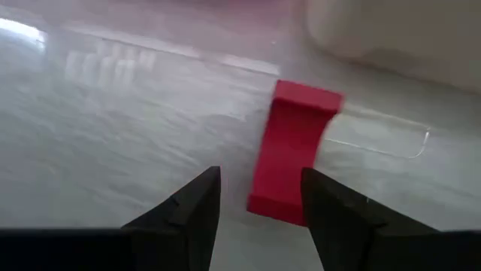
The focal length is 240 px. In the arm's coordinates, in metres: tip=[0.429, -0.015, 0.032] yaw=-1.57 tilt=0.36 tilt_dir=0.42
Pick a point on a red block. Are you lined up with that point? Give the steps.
Red block: pixel (291, 153)
Spot straight below the gripper: (264, 174)
Error right in the image ≈ 0.013 m
Error up in the image ≈ 0.010 m
Image right, in the arm's axes = (cos(yaw), sin(yaw)) = (cos(-1.57), sin(-1.57)) = (0.001, -1.000)
Image up, in the arm's axes = (-sin(yaw), cos(yaw)) = (1.000, 0.001)
Move = error right · image right + error up · image up = 0.013 · (0.001, -1.000) + 0.010 · (1.000, 0.001) = (0.010, -0.013) m
Target = tip + move = (0.429, -0.015) + (0.010, -0.013) = (0.439, -0.028) m
Length of the move = √(0.010² + (-0.013)²) = 0.016 m
Lined up (within 0.02 m)? 0.016 < 0.02, so yes
